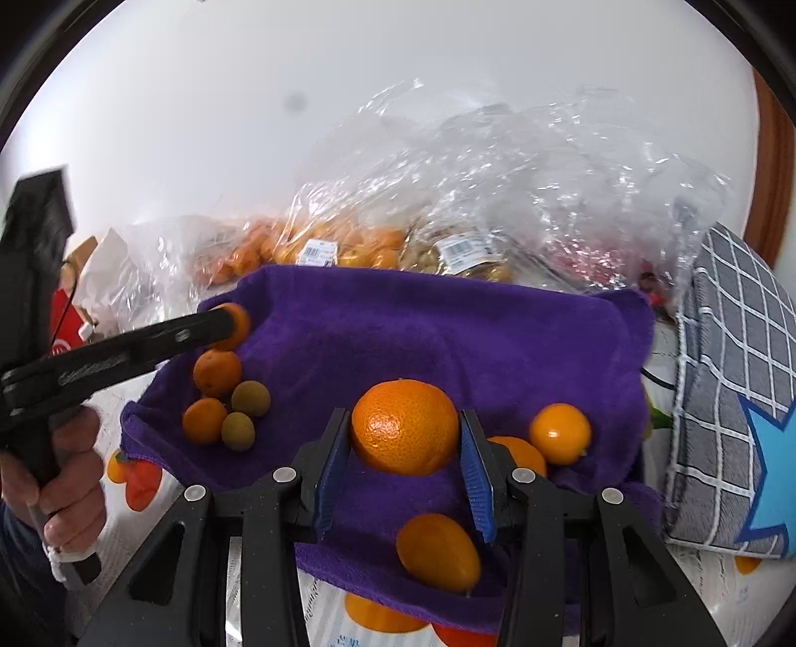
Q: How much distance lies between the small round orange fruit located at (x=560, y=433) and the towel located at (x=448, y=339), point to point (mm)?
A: 114
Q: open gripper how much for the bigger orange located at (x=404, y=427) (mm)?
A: 38
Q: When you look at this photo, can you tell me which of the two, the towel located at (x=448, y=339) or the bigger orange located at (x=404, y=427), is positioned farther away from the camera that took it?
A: towel
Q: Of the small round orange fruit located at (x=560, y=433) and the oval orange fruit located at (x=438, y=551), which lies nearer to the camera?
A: oval orange fruit
